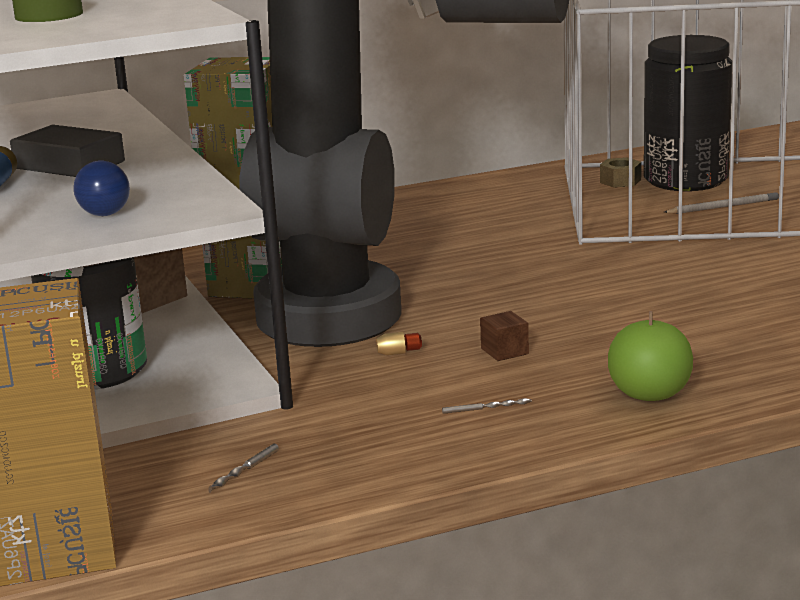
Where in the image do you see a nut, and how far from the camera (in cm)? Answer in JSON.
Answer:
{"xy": [619, 172], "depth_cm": 154.1}

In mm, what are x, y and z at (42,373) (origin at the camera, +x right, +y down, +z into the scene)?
(-205, 42, 841)

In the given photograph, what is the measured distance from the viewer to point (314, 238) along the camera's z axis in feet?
3.89

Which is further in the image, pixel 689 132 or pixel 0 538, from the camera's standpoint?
pixel 689 132

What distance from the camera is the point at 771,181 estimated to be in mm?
1537

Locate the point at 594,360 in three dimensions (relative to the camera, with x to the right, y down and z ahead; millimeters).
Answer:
(152, 47, 1143)

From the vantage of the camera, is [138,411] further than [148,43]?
Yes

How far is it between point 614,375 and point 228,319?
365 millimetres

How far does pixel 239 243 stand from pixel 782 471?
107.5 cm

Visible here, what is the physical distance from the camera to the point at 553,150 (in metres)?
1.76

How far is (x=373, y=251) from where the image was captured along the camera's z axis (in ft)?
4.60

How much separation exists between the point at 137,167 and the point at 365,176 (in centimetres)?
18.4

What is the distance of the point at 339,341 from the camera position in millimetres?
1191

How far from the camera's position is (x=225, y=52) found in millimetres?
1581

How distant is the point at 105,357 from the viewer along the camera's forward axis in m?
1.10

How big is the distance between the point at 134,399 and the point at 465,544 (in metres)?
0.90

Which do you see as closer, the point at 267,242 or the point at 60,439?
the point at 60,439

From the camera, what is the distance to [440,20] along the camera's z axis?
5.437 ft

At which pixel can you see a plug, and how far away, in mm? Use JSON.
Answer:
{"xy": [398, 343], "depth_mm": 1163}
